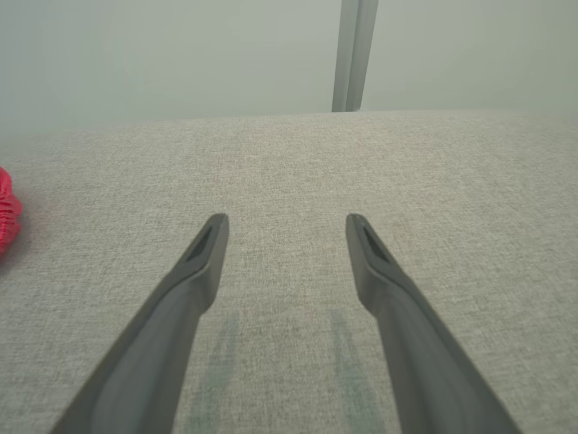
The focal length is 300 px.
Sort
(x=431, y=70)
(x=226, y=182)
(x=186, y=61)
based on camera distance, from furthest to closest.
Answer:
(x=431, y=70)
(x=186, y=61)
(x=226, y=182)

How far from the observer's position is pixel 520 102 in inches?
26.60

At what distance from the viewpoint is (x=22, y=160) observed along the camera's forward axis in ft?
0.810

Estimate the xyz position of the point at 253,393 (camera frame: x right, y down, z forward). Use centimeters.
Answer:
(-1.4, 6.8, 11.4)

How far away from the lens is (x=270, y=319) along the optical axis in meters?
0.135

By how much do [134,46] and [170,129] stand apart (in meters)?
0.351

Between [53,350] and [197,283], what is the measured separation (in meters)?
0.100

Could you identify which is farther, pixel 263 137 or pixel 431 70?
pixel 431 70

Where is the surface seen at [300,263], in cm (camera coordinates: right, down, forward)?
(0.6, 2.4, 15.7)

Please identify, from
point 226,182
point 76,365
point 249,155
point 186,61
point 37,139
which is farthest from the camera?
point 186,61

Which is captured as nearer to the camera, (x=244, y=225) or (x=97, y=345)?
(x=97, y=345)

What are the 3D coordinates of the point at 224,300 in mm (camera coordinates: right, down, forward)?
(-31, 40, 141)

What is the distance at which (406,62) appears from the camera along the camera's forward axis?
599 millimetres

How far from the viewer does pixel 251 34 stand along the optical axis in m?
0.520

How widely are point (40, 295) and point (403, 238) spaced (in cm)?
19.6

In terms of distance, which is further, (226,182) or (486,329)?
(226,182)

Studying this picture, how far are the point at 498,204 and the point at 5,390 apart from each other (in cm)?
27.7

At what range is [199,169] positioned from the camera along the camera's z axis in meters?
0.225

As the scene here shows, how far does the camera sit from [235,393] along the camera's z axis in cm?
11.4

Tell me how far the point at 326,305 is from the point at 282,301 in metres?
0.021

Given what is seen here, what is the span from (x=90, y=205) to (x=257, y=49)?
46.9 centimetres

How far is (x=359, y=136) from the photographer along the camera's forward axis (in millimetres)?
272

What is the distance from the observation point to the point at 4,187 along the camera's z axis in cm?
16.2
